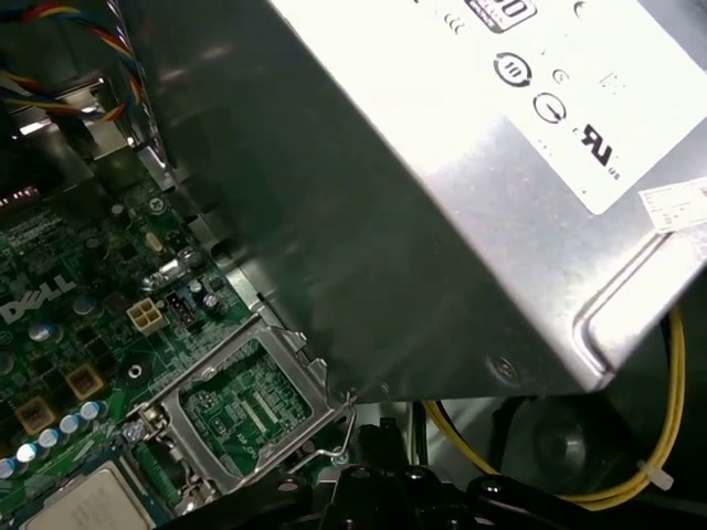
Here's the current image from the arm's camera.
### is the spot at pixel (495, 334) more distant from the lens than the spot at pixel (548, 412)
No.

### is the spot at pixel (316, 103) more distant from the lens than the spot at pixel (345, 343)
No.

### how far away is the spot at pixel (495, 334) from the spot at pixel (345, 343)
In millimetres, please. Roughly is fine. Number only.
71

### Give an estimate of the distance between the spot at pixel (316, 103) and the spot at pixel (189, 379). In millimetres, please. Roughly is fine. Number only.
134

